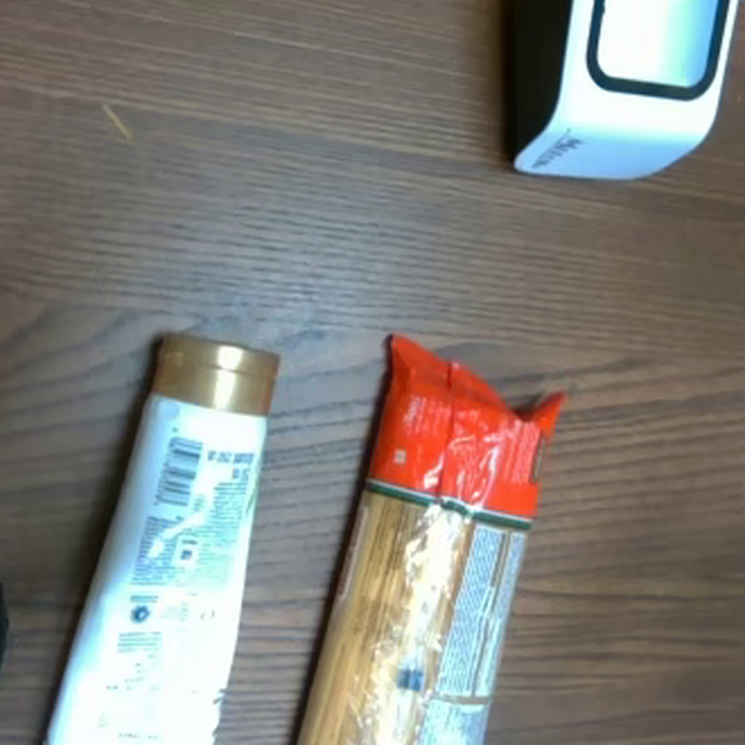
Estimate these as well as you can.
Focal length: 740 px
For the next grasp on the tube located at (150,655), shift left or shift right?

left

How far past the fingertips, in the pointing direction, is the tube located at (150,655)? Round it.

13 centimetres

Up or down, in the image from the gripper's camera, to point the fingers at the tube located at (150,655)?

down

